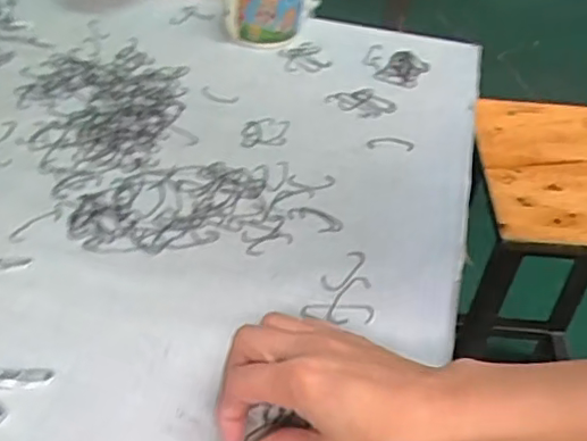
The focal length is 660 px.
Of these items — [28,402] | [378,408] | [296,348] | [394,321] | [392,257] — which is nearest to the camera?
[378,408]

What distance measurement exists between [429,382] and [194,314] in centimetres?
18.5

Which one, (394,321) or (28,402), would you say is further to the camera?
(394,321)

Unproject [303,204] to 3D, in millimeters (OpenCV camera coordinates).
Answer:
(8, -13, 542)

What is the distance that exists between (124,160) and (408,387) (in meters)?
0.347

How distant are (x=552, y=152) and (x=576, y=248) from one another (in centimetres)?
18.1

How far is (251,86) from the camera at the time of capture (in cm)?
67.0

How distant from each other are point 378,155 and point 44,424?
355 millimetres

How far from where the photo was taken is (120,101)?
25.01 inches

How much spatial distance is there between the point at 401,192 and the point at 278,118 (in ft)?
0.472

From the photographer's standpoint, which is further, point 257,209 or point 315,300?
point 257,209

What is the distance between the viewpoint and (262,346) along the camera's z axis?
14.01 inches

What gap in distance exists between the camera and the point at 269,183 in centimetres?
56.1

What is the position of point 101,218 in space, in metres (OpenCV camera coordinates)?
(-0.148, -0.001, 0.517)

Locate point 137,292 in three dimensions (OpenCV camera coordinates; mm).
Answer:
(-108, 50, 464)

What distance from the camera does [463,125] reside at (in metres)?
0.652

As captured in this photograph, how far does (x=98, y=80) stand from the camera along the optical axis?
0.659 m

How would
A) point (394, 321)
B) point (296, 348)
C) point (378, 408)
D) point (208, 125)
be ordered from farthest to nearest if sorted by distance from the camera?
1. point (208, 125)
2. point (394, 321)
3. point (296, 348)
4. point (378, 408)

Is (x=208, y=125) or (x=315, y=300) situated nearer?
(x=315, y=300)

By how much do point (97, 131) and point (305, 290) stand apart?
0.258 metres

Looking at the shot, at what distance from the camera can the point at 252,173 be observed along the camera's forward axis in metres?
0.566

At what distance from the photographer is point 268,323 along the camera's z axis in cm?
37.5

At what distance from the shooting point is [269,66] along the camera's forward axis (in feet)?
2.325
